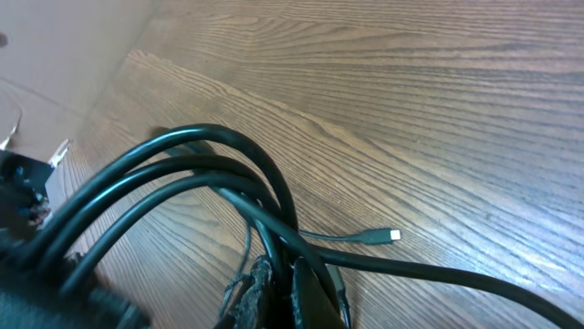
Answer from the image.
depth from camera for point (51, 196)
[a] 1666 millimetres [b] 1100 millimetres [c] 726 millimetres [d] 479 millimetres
c
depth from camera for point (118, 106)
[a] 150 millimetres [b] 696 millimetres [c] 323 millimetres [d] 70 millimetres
b
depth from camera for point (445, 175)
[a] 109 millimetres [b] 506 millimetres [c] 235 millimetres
c
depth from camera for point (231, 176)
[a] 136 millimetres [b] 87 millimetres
b
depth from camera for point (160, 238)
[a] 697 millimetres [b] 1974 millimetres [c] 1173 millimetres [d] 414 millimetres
d
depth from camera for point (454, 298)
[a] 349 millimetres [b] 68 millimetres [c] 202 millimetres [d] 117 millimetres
c
